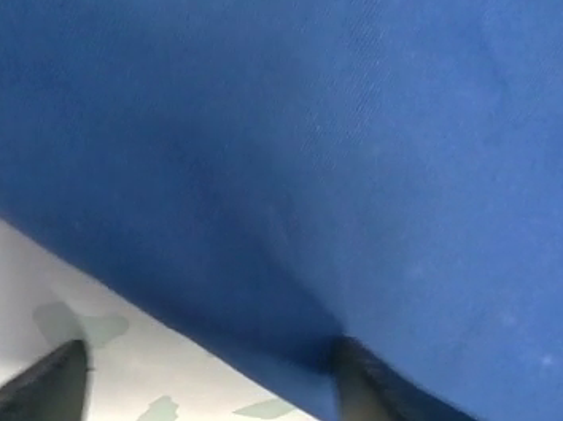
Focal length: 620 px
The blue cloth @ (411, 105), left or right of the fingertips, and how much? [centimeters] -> right: 4.4 centimeters
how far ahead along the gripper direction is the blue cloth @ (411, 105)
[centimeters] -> 3.0 centimeters
